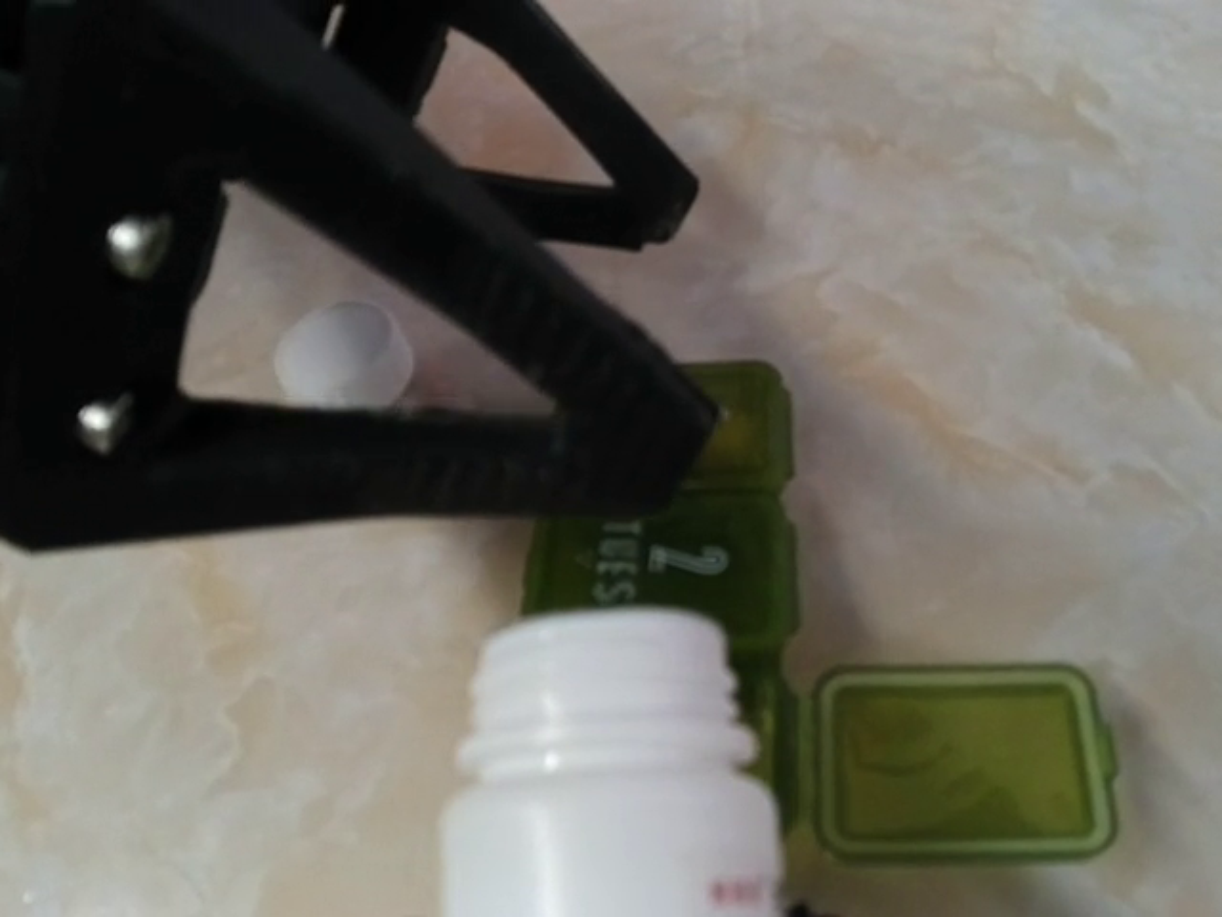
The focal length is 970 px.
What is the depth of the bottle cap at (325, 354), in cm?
22.9
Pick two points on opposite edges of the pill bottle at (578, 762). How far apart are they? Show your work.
True span ≈ 2.8 cm
Edge pixels: (459, 762), (751, 762)
Span in the image = 751 − 459 = 292 px
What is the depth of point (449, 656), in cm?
17.2
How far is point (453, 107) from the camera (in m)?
0.301
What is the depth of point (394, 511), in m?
0.110
